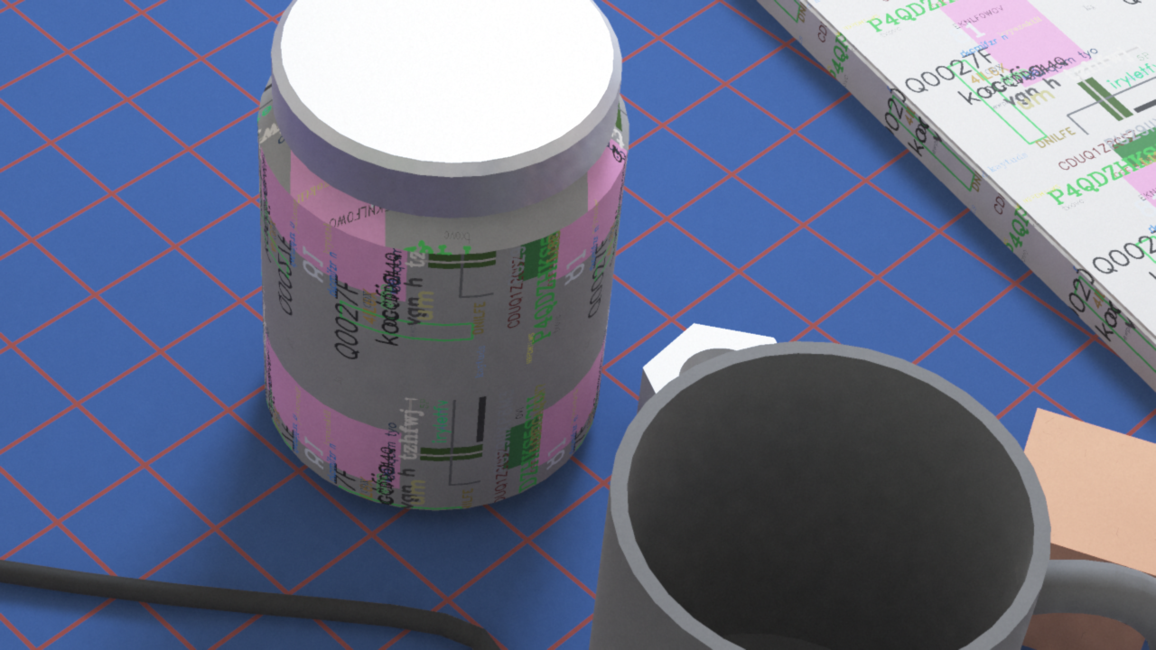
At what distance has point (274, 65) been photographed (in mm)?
501

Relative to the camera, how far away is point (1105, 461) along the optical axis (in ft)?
1.76

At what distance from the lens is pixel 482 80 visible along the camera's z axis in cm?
49.9

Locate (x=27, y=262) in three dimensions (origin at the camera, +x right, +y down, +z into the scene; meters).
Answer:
(-0.130, -0.015, 0.602)

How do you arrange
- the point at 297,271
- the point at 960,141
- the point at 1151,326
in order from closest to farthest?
1. the point at 297,271
2. the point at 1151,326
3. the point at 960,141

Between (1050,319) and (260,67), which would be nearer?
(1050,319)

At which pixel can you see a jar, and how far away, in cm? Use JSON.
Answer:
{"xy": [439, 240], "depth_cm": 49.4}

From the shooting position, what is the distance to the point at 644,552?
1.624ft

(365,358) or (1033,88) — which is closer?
(365,358)

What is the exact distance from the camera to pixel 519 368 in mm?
526

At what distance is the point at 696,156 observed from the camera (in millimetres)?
644

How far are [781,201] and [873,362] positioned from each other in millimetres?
166

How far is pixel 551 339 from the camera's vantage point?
0.53 meters

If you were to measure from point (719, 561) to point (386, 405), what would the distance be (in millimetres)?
76

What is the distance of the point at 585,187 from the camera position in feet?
1.66

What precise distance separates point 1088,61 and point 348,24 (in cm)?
23.4

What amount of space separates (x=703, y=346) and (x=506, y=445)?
5.9 cm

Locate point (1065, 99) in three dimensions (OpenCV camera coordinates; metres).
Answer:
(0.124, -0.057, 0.648)
